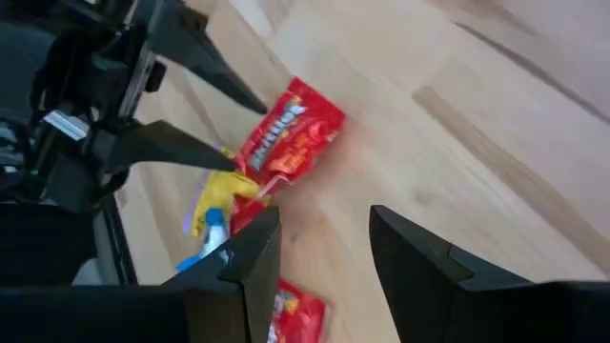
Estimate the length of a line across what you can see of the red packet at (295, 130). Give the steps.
Physical size ≈ 7.6 cm
Edges: (257, 181), (322, 96)
Size in pixels = sqrt((322 - 257)^2 + (181 - 96)^2) = 107 px
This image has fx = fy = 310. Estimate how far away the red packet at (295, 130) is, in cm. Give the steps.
Depth = focal length * physical size / size in pixels = 310 * 7.6 / 107 = 22.0 cm
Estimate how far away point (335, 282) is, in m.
0.193
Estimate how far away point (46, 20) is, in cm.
14.1
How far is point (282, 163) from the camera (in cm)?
20.2
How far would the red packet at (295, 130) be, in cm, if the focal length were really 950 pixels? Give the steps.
Depth = focal length * physical size / size in pixels = 950 * 7.6 / 107 = 67.5 cm
